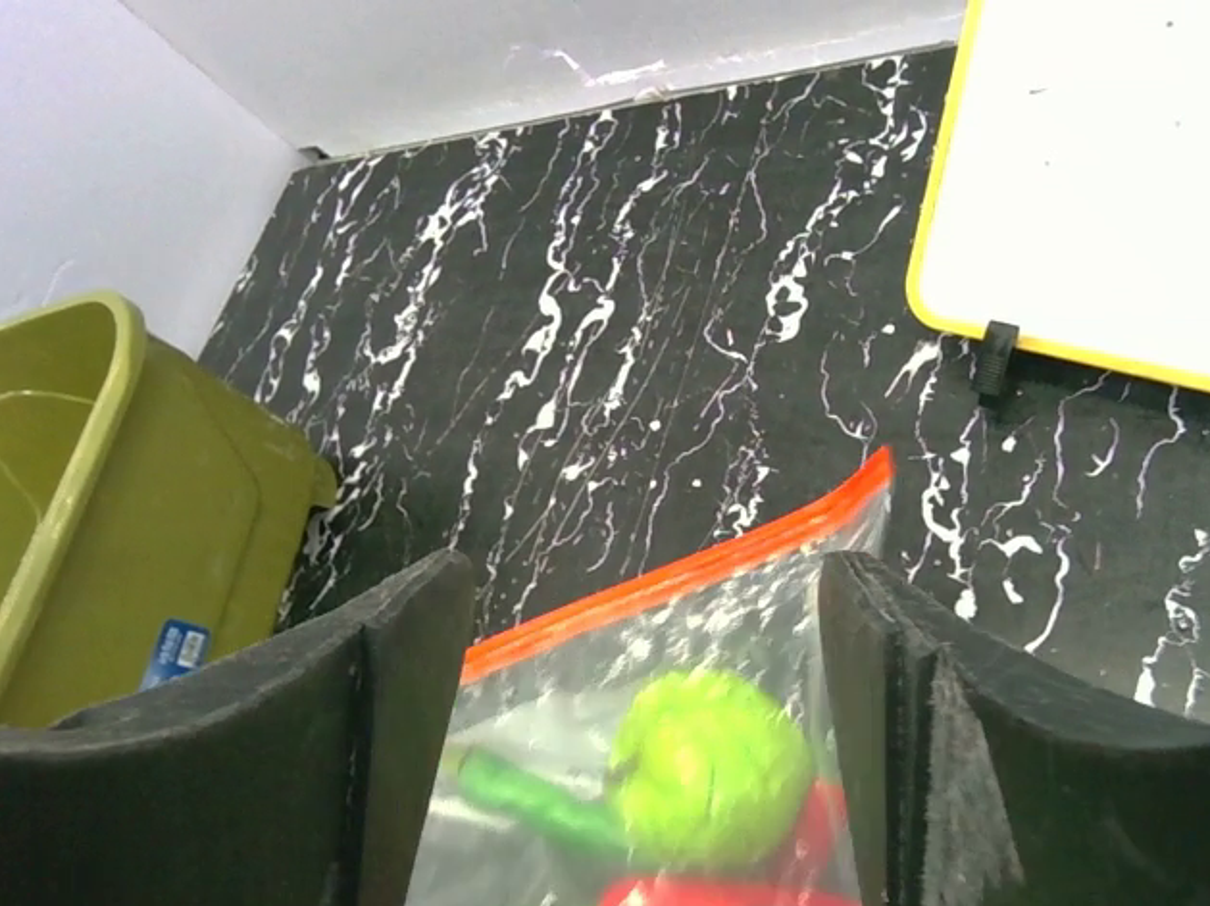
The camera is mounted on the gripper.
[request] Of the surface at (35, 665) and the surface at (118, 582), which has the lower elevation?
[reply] surface at (118, 582)
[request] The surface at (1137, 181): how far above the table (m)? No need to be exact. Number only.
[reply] 0.07
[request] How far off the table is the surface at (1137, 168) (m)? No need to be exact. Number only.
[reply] 0.07
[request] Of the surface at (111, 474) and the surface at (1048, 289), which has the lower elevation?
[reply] surface at (1048, 289)
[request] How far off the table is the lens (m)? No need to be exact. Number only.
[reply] 0.35
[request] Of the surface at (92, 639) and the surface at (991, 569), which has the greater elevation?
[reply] surface at (92, 639)
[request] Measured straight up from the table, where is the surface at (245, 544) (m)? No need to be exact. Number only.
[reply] 0.06
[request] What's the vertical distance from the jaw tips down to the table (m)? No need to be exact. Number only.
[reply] 0.23
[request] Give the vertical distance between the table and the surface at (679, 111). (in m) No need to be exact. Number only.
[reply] 0.00
